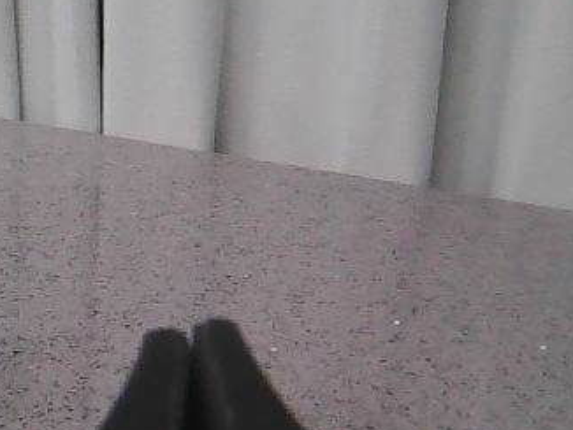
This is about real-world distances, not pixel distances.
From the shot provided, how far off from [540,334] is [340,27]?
26.8 centimetres

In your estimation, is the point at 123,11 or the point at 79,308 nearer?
the point at 79,308

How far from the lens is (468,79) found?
63.6cm

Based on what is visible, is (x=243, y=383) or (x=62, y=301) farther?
(x=62, y=301)

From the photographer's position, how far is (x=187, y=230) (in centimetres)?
54.8

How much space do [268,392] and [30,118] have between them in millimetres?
659

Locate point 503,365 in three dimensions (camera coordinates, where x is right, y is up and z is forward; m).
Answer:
(0.106, -0.074, 0.447)

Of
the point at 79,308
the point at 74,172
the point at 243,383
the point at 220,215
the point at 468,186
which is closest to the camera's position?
the point at 243,383

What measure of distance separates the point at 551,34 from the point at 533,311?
8.09 inches

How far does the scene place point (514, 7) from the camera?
61.0 cm

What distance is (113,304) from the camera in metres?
0.457

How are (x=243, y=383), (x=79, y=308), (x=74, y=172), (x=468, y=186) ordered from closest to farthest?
(x=243, y=383) < (x=79, y=308) < (x=74, y=172) < (x=468, y=186)

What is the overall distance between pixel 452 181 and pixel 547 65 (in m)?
0.110

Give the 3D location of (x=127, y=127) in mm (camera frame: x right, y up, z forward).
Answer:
(-129, 71, 687)

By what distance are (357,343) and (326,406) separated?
0.058 meters

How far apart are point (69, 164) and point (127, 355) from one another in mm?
251

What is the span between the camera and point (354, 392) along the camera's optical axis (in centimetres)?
41.2

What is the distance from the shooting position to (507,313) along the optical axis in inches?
19.52

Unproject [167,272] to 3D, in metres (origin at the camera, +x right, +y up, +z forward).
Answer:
(-0.068, -0.034, 0.495)

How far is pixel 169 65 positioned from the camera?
660 millimetres

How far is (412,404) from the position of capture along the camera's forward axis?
0.409m

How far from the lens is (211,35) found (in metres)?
0.652
